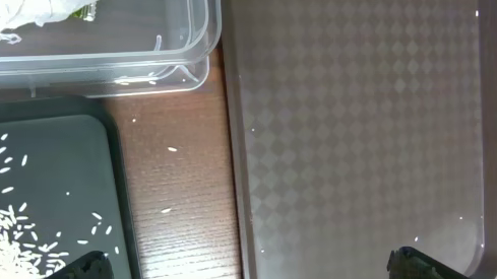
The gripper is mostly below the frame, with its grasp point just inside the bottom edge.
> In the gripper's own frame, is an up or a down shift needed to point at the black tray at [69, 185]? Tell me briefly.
Go down.
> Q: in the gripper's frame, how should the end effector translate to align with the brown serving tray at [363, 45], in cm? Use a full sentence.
For the TCP to aim directly at the brown serving tray at [363, 45], the required in-plane correction is 10.6 cm to the right and 2.7 cm up.
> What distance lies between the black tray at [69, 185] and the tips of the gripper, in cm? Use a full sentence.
From the end effector fingertips to the black tray at [69, 185] it is 18.2 cm.
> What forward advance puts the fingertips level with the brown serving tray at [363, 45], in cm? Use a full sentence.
Counting only the direction the gripper points, the brown serving tray at [363, 45] is ahead of the jaw tips by 24.2 cm.
